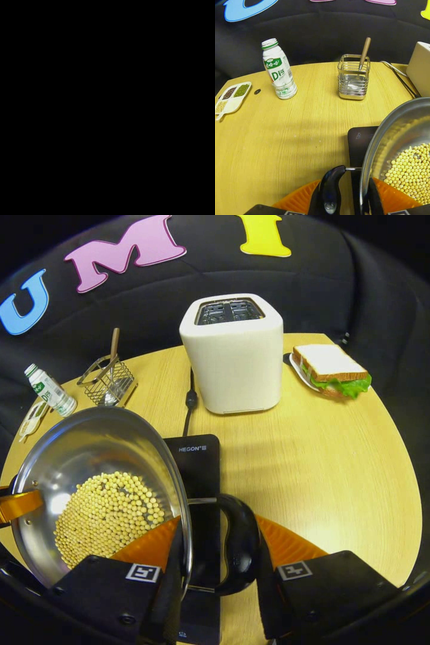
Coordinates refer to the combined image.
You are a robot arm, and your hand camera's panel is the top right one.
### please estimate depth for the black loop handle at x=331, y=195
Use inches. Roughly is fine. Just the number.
4

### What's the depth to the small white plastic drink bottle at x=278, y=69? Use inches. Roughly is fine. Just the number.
12

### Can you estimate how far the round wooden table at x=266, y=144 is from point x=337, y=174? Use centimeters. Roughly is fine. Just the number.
23

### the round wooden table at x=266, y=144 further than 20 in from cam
no

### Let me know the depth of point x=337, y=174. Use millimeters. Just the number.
119

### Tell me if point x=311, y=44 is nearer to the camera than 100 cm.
yes

